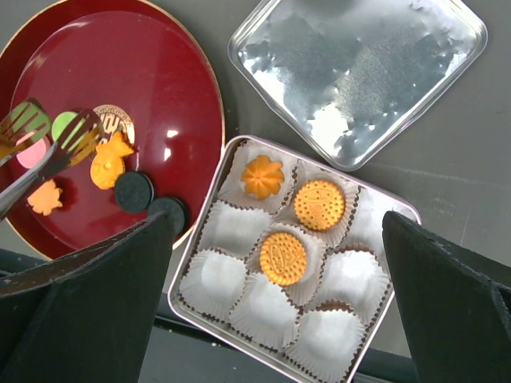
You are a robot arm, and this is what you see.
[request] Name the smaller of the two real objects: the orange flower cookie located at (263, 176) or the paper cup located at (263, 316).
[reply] the orange flower cookie
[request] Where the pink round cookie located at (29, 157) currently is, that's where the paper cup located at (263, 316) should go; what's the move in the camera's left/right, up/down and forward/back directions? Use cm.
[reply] 28.1 cm left, 16.1 cm up and 6.1 cm forward
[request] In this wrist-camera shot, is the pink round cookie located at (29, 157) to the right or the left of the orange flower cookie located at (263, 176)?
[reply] left
